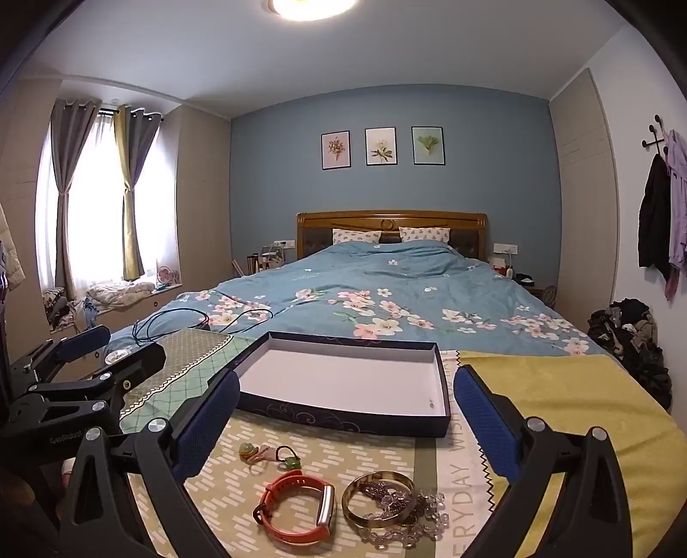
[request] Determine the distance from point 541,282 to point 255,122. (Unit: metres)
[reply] 3.571 metres.
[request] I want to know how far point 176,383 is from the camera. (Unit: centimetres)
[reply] 33.5 centimetres.
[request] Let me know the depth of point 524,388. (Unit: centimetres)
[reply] 30.0 centimetres.
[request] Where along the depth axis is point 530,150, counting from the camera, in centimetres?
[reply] 177.8 centimetres.
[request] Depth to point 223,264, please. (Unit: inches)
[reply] 111.9 inches.
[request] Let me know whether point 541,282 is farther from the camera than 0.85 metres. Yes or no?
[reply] Yes.
